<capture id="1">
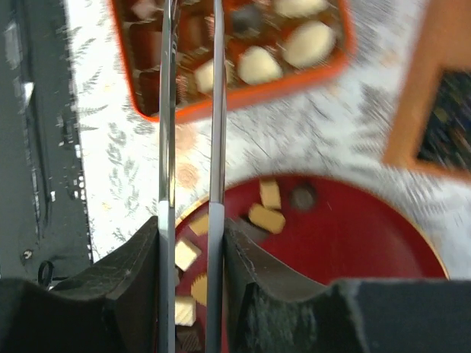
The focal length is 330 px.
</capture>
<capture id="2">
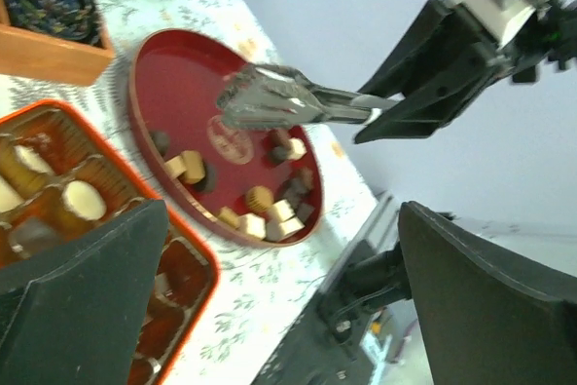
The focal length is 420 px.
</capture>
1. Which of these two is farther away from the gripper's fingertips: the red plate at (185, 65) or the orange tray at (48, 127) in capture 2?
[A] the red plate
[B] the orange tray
[A] the red plate
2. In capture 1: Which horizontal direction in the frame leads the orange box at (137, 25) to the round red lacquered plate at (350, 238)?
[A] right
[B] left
[A] right
